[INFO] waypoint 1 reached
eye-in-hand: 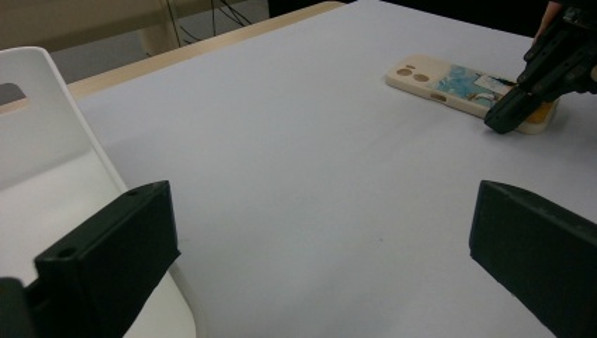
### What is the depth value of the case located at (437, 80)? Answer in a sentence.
The distance from the camera to the case located at (437, 80) comes out to 355 mm.

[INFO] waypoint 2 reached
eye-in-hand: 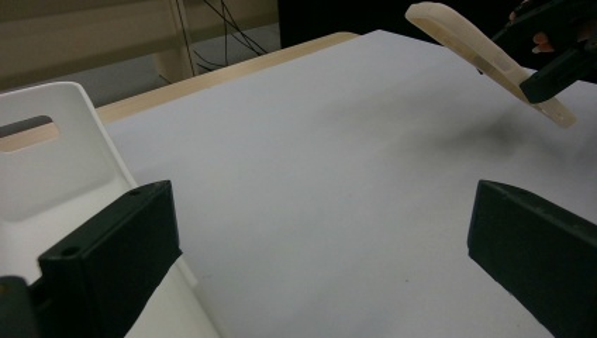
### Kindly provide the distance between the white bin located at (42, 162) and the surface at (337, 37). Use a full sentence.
The distance separating the white bin located at (42, 162) and the surface at (337, 37) is roughly 595 mm.

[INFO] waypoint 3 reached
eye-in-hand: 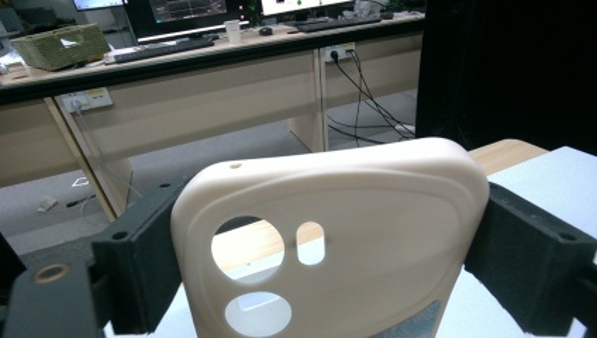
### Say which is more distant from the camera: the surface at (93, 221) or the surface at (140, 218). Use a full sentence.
Given the surface at (93, 221) and the surface at (140, 218), the farther one from the lens is the surface at (93, 221).

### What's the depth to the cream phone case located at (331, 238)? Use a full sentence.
The camera is separated from the cream phone case located at (331, 238) by 79 mm.

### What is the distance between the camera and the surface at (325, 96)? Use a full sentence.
The surface at (325, 96) has a depth from the camera of 1716 mm.

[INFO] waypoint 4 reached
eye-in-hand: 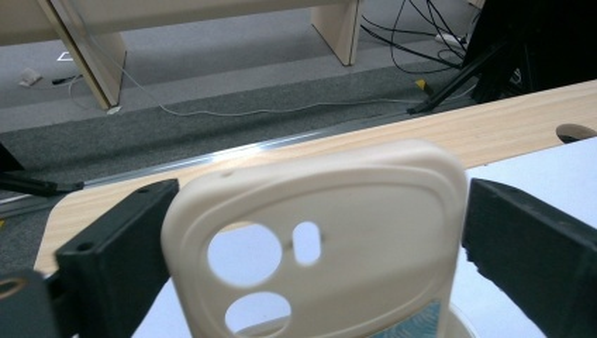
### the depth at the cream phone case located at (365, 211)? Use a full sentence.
The cream phone case located at (365, 211) sits 80 mm from the camera.

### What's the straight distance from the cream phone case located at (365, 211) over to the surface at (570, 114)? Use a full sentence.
A string stretched from the cream phone case located at (365, 211) to the surface at (570, 114) would measure 433 mm.

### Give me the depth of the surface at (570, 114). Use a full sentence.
Looking through the camera, the surface at (570, 114) is about 367 mm away.

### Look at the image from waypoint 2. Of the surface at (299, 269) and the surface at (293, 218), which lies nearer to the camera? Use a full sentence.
Out of the surface at (299, 269) and the surface at (293, 218), closest to the camera is the surface at (299, 269).

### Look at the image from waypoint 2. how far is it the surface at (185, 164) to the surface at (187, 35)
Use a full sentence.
The segment joining the surface at (185, 164) and the surface at (187, 35) has a length of 1518 mm.

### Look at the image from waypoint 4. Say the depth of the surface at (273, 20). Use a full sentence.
The surface at (273, 20) lies at roughly 2058 mm from the camera.

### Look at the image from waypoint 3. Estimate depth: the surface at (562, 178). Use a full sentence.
The distance between the lens and the surface at (562, 178) is 477 mm.

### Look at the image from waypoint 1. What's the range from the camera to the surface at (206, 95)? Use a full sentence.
The estimated depth of the surface at (206, 95) from the camera is 358 mm.

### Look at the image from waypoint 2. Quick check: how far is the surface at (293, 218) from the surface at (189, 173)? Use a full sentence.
The Euclidean distance from the surface at (293, 218) to the surface at (189, 173) measures 116 mm.

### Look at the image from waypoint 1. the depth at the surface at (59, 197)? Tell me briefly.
The surface at (59, 197) sits 245 mm from the camera.

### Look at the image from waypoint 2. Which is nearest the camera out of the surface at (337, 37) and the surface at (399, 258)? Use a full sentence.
Out of the surface at (337, 37) and the surface at (399, 258), closest to the camera is the surface at (399, 258).

